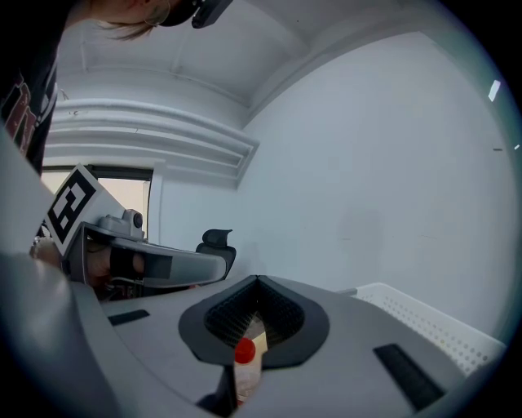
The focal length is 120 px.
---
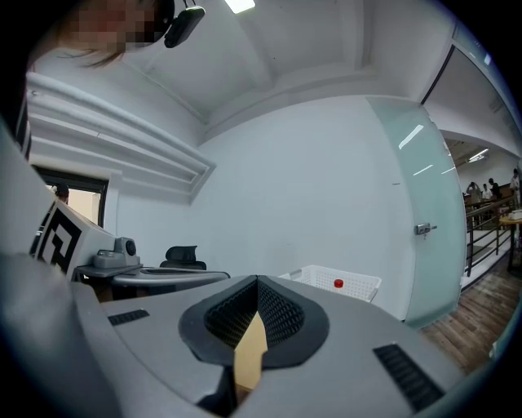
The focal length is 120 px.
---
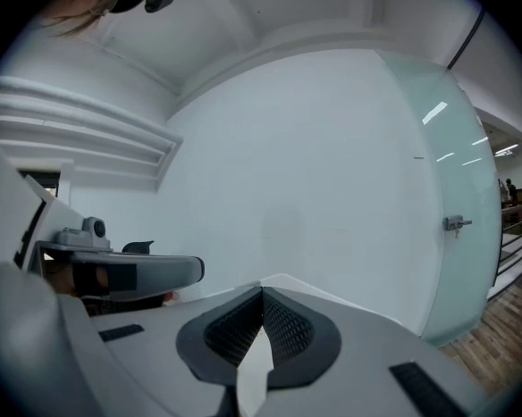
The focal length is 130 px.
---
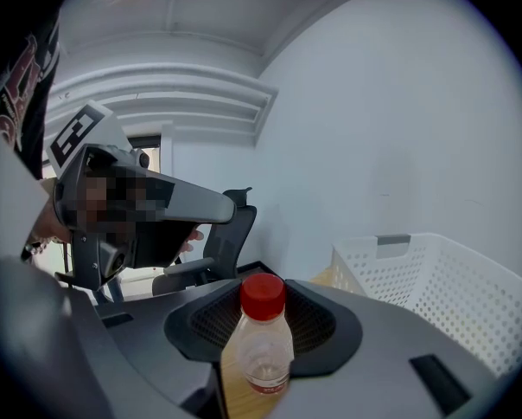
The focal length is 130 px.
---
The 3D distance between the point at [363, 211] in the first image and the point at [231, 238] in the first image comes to 59.7 inches.
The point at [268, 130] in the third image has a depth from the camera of 34.5 inches.
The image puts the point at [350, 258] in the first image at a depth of 23.6 inches.
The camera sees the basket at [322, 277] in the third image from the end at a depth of 21.7 inches.
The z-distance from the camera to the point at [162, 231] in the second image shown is 46.9 inches.
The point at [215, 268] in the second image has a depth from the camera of 52.9 inches.
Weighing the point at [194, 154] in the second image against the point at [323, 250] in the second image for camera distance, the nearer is the point at [323, 250] in the second image.
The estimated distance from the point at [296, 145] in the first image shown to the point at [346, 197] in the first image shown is 23.0 inches.
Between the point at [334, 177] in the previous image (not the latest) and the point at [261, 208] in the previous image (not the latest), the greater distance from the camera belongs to the point at [261, 208] in the previous image (not the latest).
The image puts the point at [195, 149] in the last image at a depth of 47.2 inches.
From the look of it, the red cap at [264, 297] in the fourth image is 3.3 inches from the camera.
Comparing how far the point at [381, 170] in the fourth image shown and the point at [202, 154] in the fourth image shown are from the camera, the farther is the point at [202, 154] in the fourth image shown.
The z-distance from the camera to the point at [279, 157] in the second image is 45.5 inches.
